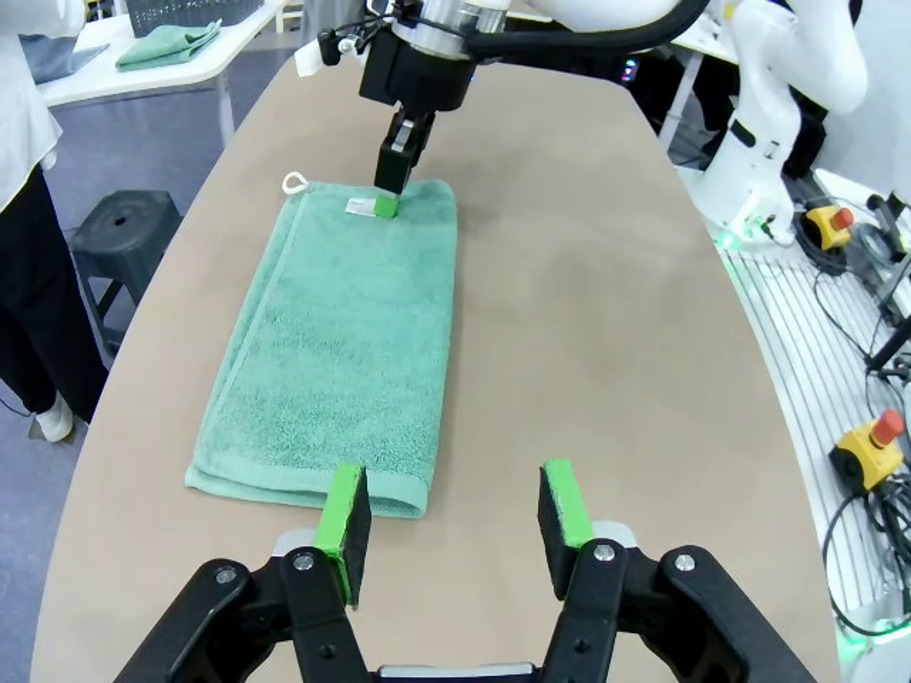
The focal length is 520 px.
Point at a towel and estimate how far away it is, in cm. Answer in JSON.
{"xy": [330, 380], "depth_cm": 38.5}
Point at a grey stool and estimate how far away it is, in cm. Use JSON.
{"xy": [121, 241], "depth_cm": 108.8}
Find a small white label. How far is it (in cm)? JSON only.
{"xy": [362, 207], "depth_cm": 51.1}
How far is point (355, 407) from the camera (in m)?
0.374
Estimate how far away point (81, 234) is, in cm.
109.3
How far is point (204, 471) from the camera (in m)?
0.328
